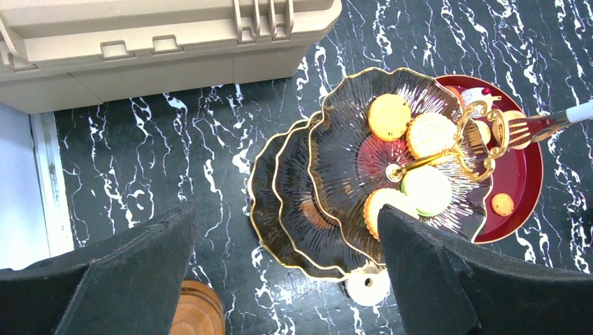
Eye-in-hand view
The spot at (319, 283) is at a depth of 47.4 centimetres.
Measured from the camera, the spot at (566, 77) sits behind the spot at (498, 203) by 8.3 centimetres.
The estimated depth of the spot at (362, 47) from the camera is 55.5 centimetres.
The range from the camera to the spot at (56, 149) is 44.5 centimetres.
